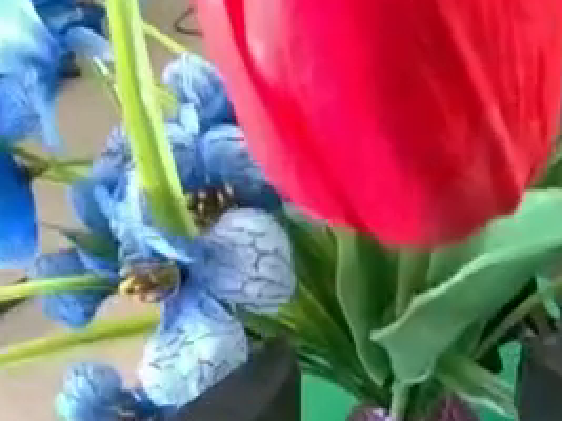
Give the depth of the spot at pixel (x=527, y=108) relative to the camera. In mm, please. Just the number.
60
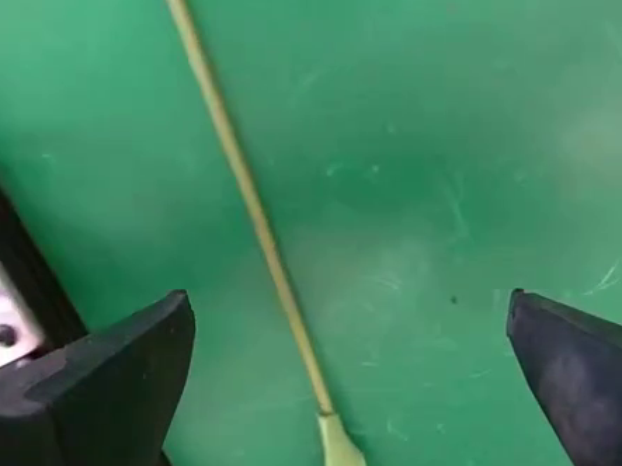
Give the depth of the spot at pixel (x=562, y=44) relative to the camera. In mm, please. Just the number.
141
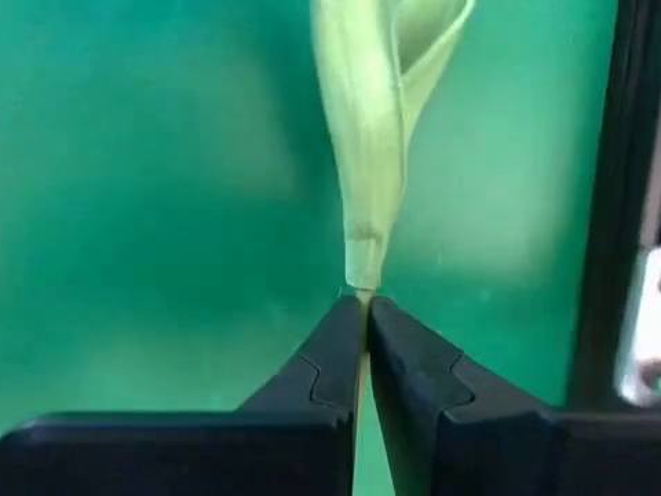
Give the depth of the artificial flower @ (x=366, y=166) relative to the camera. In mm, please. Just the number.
107
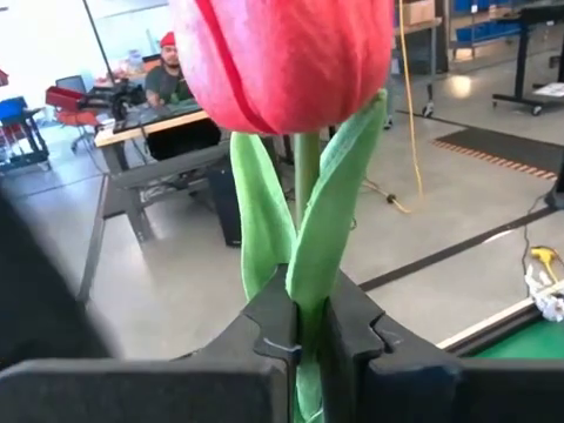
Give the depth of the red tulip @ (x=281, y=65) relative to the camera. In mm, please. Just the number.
70
